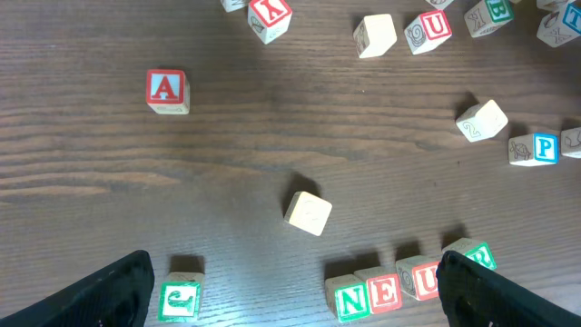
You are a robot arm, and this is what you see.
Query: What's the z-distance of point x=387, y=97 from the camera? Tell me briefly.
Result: Point x=387, y=97 sits 31.5cm from the camera.
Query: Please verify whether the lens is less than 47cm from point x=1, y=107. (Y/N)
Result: Y
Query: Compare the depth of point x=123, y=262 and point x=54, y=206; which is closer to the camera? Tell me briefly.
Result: For point x=123, y=262 versus point x=54, y=206, closer to the camera is point x=123, y=262.
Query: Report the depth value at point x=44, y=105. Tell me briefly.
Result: Point x=44, y=105 lies at roughly 25.5cm from the camera.
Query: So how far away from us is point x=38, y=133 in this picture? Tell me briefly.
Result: Looking through the camera, point x=38, y=133 is about 25.1cm away.
